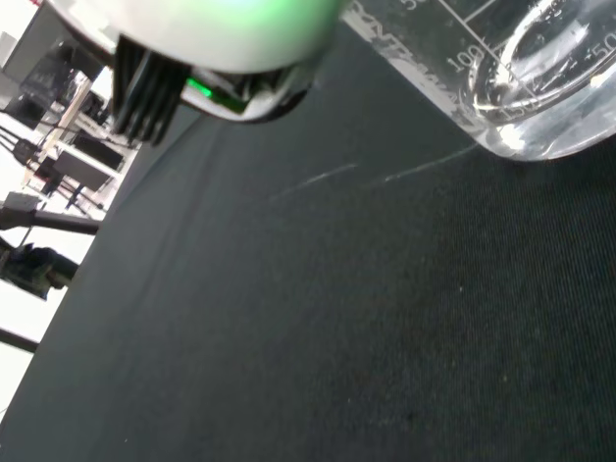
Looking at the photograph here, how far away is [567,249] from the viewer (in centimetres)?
12.8

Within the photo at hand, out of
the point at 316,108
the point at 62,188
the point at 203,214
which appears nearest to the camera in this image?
the point at 316,108

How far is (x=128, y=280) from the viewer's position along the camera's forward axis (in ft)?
1.355

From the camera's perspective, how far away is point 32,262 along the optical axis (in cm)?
304.5

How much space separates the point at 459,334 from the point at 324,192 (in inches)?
4.38

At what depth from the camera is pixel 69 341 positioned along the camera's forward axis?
459mm

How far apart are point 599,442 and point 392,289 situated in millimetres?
75

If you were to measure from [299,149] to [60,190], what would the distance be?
5.662 metres

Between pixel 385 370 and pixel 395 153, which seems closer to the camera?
pixel 385 370

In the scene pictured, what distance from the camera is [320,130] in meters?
0.279

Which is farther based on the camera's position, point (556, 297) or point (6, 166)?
point (6, 166)

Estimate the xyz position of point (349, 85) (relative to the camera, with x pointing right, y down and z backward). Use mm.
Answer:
(19, -68, -280)

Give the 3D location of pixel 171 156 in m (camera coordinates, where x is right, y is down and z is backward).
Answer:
(-0.121, -0.066, -0.531)

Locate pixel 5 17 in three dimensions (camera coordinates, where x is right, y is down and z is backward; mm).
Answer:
(-2213, -1568, -4424)

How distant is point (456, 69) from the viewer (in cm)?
12.8

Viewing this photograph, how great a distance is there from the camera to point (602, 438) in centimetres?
10.1

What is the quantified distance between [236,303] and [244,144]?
0.473ft

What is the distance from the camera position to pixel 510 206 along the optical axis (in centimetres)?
14.9

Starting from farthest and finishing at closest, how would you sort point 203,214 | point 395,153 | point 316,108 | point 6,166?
point 6,166
point 203,214
point 316,108
point 395,153

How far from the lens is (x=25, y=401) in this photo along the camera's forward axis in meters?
0.468

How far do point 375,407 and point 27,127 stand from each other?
577.2 centimetres

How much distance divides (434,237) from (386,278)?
19 mm
